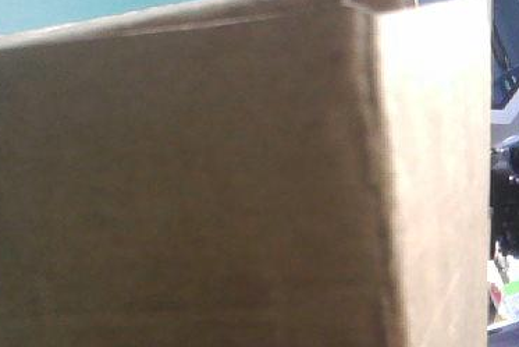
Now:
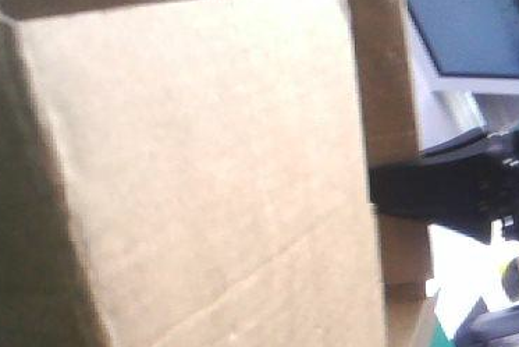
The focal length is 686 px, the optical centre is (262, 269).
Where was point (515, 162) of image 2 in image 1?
[518, 178]
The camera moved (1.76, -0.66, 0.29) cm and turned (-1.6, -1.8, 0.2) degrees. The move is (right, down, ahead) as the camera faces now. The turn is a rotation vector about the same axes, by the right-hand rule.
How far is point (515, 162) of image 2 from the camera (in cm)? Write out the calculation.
Match in image 1: (518, 178)
Lens distortion: small
Without the rotation = (518, 178) rotated by (1.6, 1.8, -0.2) degrees = (544, 156)
Shift in x = 544 − 515 = 29 px
Pixels from centre = 544 − 262 = 282 px
Depth = (focal length × move right − pixels from centre × move ahead) ÷ shift = (686 × 1.76 − 282 × 0.29) ÷ 29 = (1207.36 − 81.78) ÷ 29 = 1125.58 ÷ 29 = 38.8 cm
